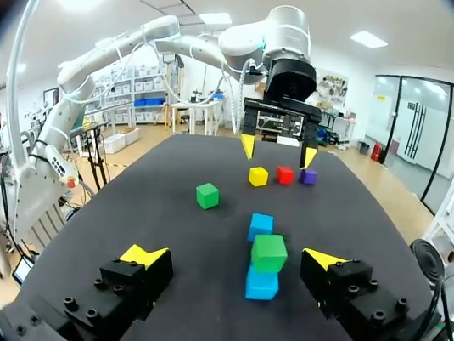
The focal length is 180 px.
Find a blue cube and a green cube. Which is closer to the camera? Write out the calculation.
Blue cube: pixel (260, 222), depth: about 24.8 cm
Green cube: pixel (268, 253), depth: about 16.6 cm
Depths: 16.6 < 24.8
Closer to the camera: green cube
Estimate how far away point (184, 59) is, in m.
3.412
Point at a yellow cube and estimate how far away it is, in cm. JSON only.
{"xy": [259, 175], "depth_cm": 38.1}
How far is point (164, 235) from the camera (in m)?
0.239
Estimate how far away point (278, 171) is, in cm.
41.8
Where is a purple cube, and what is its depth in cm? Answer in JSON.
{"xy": [308, 178], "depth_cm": 41.9}
